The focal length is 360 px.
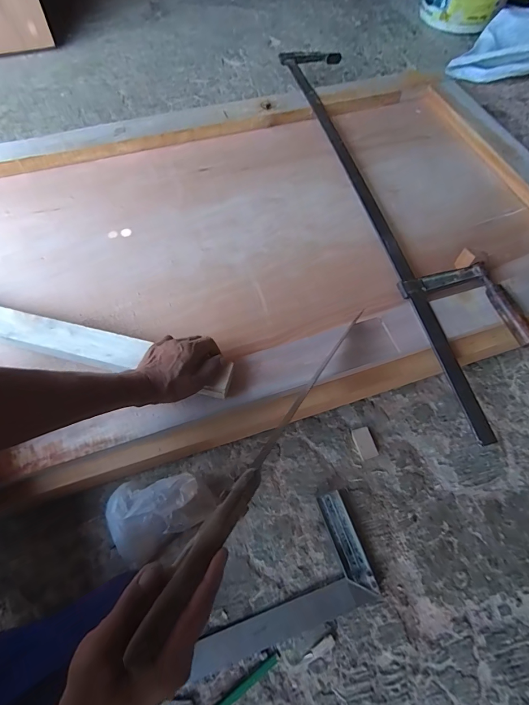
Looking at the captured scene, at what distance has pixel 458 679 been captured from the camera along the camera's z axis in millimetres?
499

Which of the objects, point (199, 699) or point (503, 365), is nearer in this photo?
point (199, 699)

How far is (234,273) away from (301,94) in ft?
1.820

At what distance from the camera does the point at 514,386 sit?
2.303 feet

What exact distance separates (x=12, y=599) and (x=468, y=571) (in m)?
0.673

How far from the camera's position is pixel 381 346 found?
59.6cm

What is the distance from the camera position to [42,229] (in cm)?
70.2

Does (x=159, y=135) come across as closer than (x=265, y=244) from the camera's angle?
No

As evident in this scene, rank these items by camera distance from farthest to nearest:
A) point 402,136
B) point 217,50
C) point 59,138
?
point 217,50, point 402,136, point 59,138

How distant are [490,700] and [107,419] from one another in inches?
25.43

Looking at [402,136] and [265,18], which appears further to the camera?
[265,18]

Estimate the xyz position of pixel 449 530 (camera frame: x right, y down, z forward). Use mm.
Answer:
(290, 280, 579)

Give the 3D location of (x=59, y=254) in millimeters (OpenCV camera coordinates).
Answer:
(-392, -187, 680)

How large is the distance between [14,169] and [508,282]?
1.016 metres

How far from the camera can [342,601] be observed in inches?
20.60

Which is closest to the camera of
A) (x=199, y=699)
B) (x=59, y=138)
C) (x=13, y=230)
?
(x=199, y=699)

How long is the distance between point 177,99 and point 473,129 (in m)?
0.794

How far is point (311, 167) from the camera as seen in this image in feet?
2.730

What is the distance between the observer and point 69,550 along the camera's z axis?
53.4 cm

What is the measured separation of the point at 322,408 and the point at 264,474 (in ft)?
0.485

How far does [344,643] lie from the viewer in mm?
507

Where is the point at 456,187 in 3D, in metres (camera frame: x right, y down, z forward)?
(0.429, -0.369, 0.833)

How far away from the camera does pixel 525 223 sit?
0.793 meters
